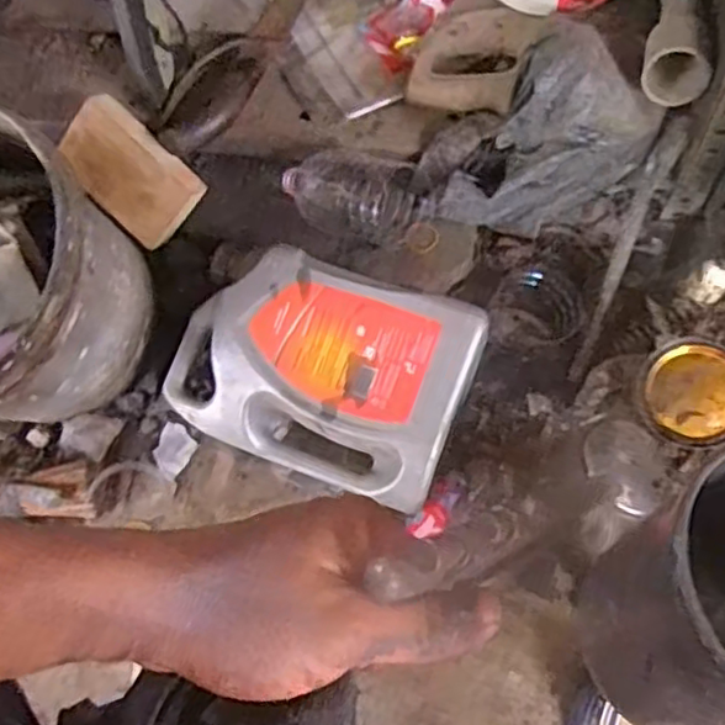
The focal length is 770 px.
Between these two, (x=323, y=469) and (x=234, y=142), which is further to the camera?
(x=234, y=142)

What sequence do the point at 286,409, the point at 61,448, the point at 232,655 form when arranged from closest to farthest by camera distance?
the point at 232,655, the point at 286,409, the point at 61,448

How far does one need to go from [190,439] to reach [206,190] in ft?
0.867

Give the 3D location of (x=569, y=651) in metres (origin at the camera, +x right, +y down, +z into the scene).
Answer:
(0.176, 0.247, 0.656)

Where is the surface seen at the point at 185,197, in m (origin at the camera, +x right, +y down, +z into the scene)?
(-0.182, -0.170, 0.792)

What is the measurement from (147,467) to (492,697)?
39.7cm

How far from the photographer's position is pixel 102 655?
0.265m

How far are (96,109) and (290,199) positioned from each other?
0.214m

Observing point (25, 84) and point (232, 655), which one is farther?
point (25, 84)

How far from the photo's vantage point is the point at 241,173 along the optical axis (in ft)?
2.681

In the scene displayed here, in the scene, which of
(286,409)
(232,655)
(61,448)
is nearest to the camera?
(232,655)

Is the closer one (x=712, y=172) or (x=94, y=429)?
(x=712, y=172)

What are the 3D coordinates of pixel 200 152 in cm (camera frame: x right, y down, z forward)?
(-17.0, -22.0, 80.5)

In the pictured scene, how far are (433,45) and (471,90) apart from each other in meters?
0.063

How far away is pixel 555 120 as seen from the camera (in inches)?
27.82

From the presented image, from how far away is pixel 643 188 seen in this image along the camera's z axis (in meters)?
0.742

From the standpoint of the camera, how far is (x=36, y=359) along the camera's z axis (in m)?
0.597

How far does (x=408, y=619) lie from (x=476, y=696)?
0.436 metres

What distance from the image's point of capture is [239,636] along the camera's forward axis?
26.1 centimetres

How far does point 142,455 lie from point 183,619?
21.82 inches

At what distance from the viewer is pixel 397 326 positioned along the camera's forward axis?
0.691 meters

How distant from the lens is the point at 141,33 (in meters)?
0.800

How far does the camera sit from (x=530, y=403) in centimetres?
77.3
